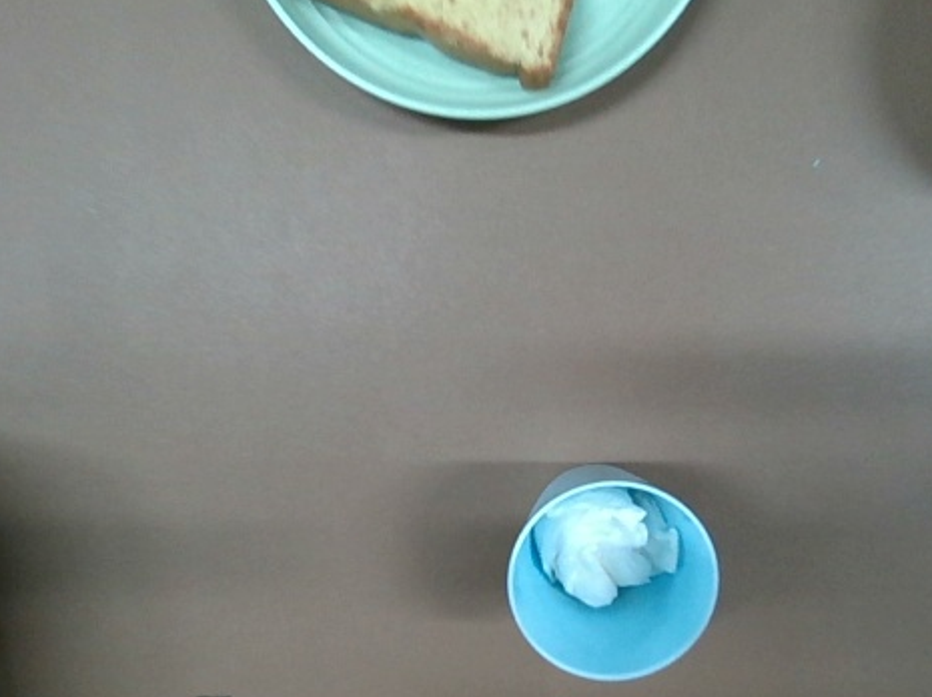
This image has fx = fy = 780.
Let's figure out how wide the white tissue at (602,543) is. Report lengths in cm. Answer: 5.6
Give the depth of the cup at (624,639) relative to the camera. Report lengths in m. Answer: 0.314
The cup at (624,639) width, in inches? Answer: 3.5
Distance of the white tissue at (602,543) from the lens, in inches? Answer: 12.7
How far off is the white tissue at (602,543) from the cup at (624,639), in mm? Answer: 40
